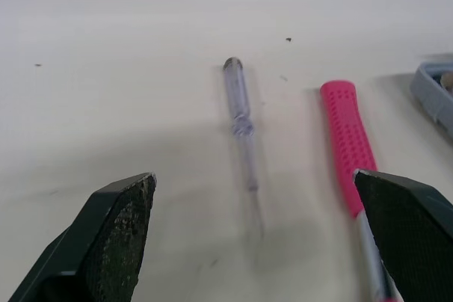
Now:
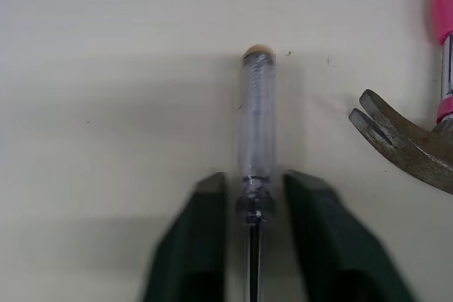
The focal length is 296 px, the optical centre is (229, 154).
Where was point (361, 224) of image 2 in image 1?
on the gripper
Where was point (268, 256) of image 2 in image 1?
out of view
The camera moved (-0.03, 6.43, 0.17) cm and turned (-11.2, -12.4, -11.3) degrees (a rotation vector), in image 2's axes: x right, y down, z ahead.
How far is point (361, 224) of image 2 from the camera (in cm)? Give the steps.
In image 1: it moves with the camera, so can't triangulate
Depth by eye ≈ 6.8 cm
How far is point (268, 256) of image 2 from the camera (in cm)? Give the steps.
In image 1: out of view, so can't triangulate
Depth by eye ≈ 9.5 cm
